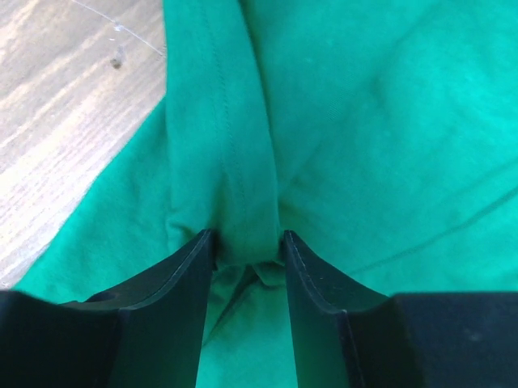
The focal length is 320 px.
hand lateral shift for the green cloth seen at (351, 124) (cm; use signs: + is left) ... -5
fingers to the green cloth forward along the gripper's pointing direction (cm) ... 5
